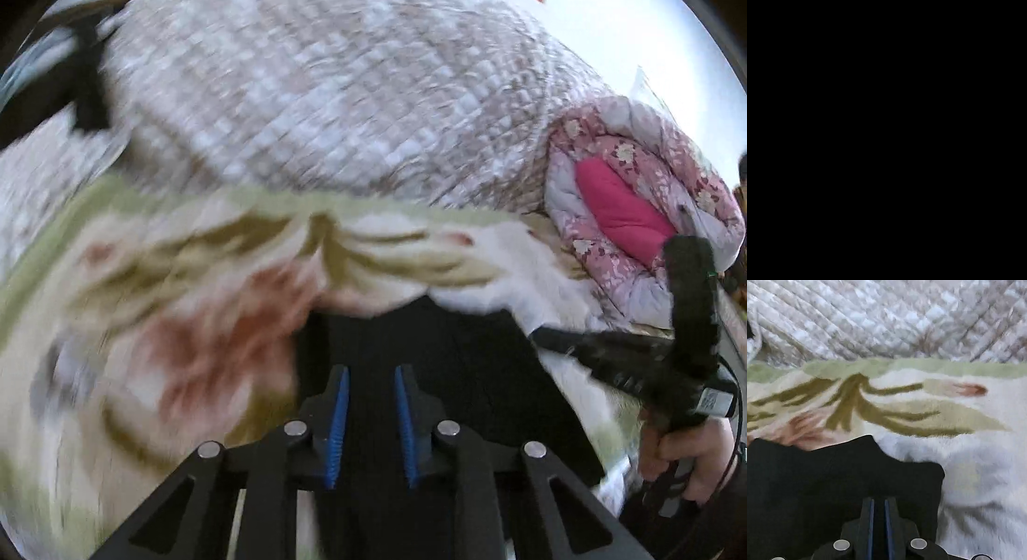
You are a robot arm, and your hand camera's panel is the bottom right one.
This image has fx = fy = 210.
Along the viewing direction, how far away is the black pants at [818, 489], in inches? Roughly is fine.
Approximately 7 in.
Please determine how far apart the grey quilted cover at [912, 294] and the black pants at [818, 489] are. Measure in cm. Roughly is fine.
Approximately 39 cm.
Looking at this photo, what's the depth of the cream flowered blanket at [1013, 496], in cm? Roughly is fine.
Approximately 15 cm.
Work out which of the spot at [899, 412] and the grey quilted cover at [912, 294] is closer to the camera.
The spot at [899, 412].
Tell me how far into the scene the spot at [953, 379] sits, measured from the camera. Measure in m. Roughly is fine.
Approximately 0.32 m.
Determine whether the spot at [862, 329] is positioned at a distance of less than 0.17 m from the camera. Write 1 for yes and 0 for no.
0
